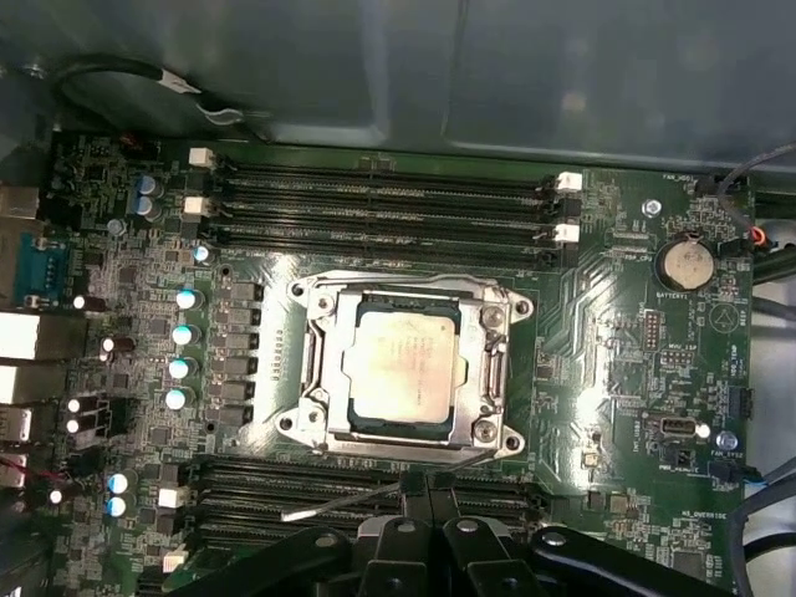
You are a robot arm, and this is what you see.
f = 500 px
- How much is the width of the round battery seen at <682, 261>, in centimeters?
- My estimate is 2.3 centimeters.
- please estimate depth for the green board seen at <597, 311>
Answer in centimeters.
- I'd say 20.6 centimeters.
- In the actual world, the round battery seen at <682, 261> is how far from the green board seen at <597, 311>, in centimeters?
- Close to 3.9 centimeters.
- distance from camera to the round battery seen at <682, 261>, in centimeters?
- The round battery seen at <682, 261> sits about 20.0 centimeters away.
